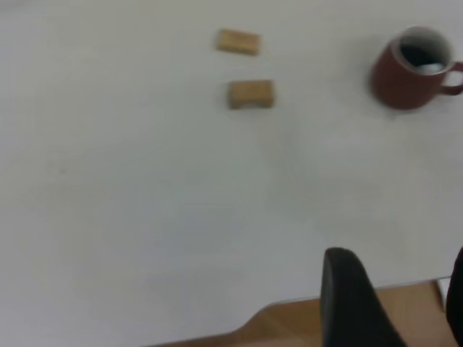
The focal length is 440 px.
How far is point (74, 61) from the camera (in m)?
0.626
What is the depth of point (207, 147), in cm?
58.7
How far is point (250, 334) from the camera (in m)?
0.506
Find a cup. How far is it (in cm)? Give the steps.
Location: (408, 71)
Edges: (401, 33), (426, 103)
Apparent size = sqrt((426 - 401)^2 + (103 - 33)^2) = 74 px
Real size ≈ 9.8 cm
Distance from the camera = focal length * real size / apparent size = 440 * 9.8 / 74 = 58.3 cm
